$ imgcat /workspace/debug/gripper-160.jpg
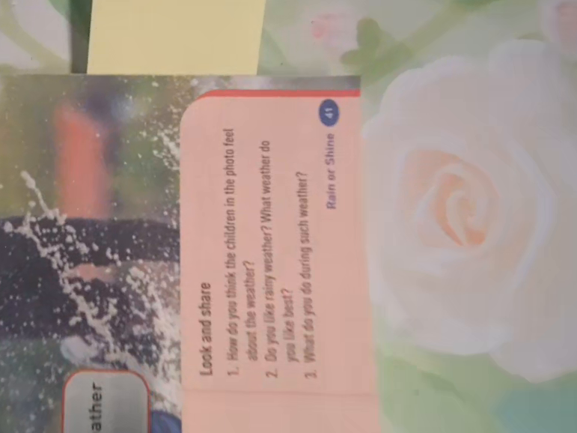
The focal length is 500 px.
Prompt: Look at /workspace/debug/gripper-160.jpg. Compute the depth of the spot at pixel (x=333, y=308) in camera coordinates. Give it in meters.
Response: around 0.166 m

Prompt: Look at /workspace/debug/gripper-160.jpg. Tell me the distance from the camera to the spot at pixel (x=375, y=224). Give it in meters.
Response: around 0.173 m

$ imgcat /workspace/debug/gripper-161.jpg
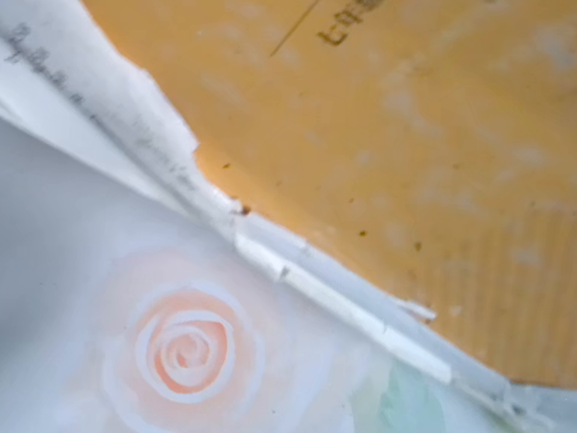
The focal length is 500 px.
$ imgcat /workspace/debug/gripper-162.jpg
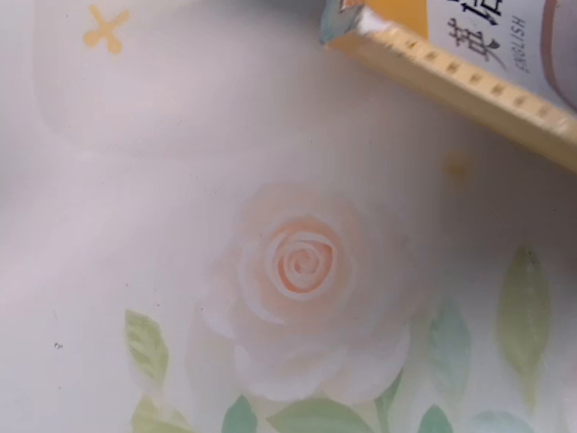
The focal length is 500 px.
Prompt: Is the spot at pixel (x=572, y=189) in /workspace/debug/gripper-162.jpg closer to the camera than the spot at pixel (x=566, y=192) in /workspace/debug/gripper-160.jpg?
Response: no

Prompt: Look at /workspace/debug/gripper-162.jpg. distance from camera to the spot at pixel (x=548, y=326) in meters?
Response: around 0.285 m

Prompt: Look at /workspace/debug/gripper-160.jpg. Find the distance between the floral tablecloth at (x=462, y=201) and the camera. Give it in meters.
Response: around 0.183 m

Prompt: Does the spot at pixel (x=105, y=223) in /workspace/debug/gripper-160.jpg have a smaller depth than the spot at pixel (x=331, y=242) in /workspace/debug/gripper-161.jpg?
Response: yes

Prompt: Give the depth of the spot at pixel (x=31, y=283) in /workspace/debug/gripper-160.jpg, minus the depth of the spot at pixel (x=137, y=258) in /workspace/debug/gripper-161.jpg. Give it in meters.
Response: -0.023 m

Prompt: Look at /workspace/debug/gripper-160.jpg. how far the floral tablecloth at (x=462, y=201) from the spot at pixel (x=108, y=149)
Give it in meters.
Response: around 0.111 m

